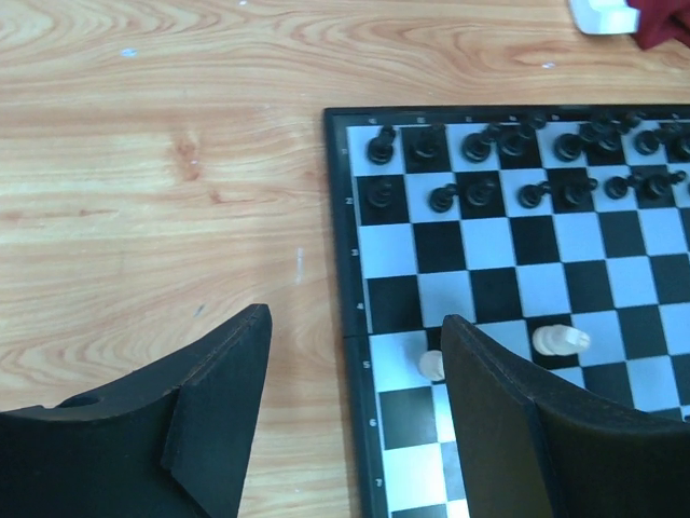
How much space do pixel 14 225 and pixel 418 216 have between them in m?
0.234

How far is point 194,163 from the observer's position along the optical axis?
0.289m

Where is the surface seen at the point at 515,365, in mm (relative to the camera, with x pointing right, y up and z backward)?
(36, -22, -97)

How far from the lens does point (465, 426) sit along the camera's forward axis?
0.113 m

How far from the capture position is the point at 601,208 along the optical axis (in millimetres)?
300

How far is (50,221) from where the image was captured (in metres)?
0.271

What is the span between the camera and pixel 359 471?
251mm

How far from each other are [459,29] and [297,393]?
0.902ft

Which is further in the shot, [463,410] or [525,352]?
[525,352]

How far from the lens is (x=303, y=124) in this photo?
0.303m

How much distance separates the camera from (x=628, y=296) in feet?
0.950

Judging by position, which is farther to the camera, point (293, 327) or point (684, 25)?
point (684, 25)

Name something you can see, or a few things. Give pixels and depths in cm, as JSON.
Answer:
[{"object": "board", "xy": [538, 264], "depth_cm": 28.6}]

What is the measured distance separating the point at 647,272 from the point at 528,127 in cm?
12.5

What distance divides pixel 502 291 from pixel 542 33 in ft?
0.672

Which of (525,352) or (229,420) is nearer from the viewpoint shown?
(229,420)

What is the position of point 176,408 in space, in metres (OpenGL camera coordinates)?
(-0.027, -0.024, -0.075)

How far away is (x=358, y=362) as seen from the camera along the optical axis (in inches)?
10.28
